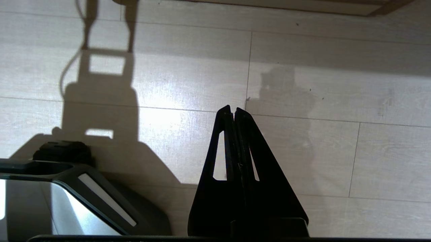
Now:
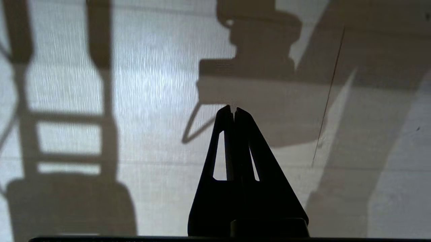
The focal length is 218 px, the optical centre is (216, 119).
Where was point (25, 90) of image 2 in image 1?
[89, 36]
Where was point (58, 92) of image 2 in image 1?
[104, 37]
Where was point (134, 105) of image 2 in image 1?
[143, 46]
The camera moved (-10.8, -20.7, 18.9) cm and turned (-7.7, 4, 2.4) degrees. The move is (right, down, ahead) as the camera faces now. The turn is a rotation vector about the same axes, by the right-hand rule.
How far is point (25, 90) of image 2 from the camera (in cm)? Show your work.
In image 1: (89, 36)
Lens distortion: small
Without the rotation = (89, 36) rotated by (7.7, -4, -2.4) degrees = (54, 2)
Parallax in y = 2 - 90 = -88 px
Pixels from centre = 2 - 119 = -117 px
Depth = (focal length × move down - pixels from centre × move ahead) / parallax = (218 × (-20.7) - (-117) × 18.9) / (-88) = (-4512.6 - (-2211.3)) / (-88) = -2301.3 / (-88) = 26.2 cm
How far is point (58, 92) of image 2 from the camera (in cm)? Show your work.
In image 1: (104, 37)
Lens distortion: small
Without the rotation = (104, 37) rotated by (7.7, -4, -2.4) degrees = (72, 3)
Parallax in y = 3 - 92 = -89 px
Pixels from centre = 3 - 119 = -116 px
Depth = (focal length × move down - pixels from centre × move ahead) / parallax = (218 × (-20.7) - (-116) × 18.9) / (-89) = (-4512.6 - (-2192.4)) / (-89) = -2320.2 / (-89) = 26.1 cm
